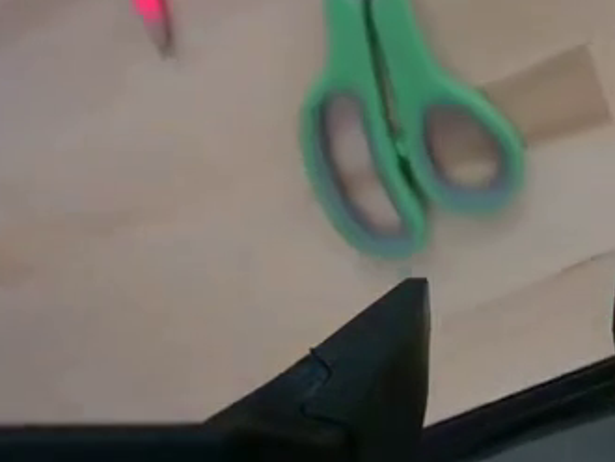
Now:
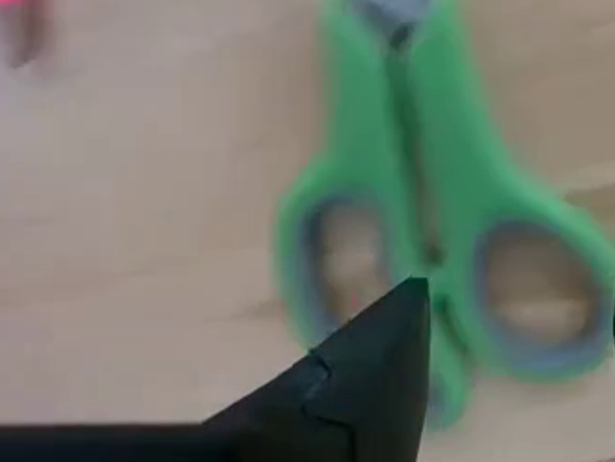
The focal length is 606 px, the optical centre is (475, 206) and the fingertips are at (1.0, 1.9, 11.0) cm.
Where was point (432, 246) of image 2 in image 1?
[397, 126]
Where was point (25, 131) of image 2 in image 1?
[167, 98]
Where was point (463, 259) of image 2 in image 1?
[417, 137]
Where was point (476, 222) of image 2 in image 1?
[422, 108]
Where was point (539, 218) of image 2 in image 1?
[463, 108]
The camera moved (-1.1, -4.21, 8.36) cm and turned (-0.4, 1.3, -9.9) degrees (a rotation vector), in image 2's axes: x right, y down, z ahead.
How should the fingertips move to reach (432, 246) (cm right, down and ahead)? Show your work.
Match in image 1: (397, 126)
Lens distortion: small
Corrected for the turn = (397, 126) rotated by (0.4, -1.3, 9.9) degrees = (398, 108)
Parallax in y = 108 - 246 = -138 px
Pixels from centre = 108 - 206 = -98 px
Depth = (focal length * move down - pixels from centre * move ahead) / parallax = (606 * (-4.21) - (-98) * 8.36) / (-138) = (-2551.26 - (-819.28)) / (-138) = -1731.98 / (-138) = 12.6 cm
Right of the camera = (x - centre x) * depth / focal length = (432 - 475) * 12.6 / 606 = -0.9 cm
Down from the camera = (y - centre y) * depth / focal length = (246 - 206) * 12.6 / 606 = 0.8 cm
From the fingertips = (right, down, depth) - fingertips = (-0.9, 0.8, 12.6) - (1.0, 1.9, 11.0) = (-1.9, -1.1, 1.6) cm
Between the fingers? no
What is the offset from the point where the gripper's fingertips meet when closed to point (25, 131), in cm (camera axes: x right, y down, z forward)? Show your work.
Match in image 1: (167, 98)
Lens distortion: small
Corrected for the turn = (167, 98) rotated by (0.4, -1.3, 9.9) degrees = (173, 39)
Parallax in x = 173 - 25 = 148 px
Pixels from centre = 173 - 475 = -302 px
Depth = (focal length * move right - pixels from centre * move ahead) / parallax = (606 * (-1.1) - (-302) * 8.36) / 148 = (-666.6 - (-2524.72)) / 148 = 1858.12 / 148 = 12.6 cm
Right of the camera = (x - centre x) * depth / focal length = (25 - 475) * 12.6 / 606 = -9.4 cm
Down from the camera = (y - centre y) * depth / focal length = (131 - 206) * 12.6 / 606 = -1.6 cm
From the fingertips = (right, down, depth) - fingertips = (-9.4, -1.6, 12.6) - (1.0, 1.9, 11.0) = (-10.4, -3.5, 1.6) cm
Between the fingers? no
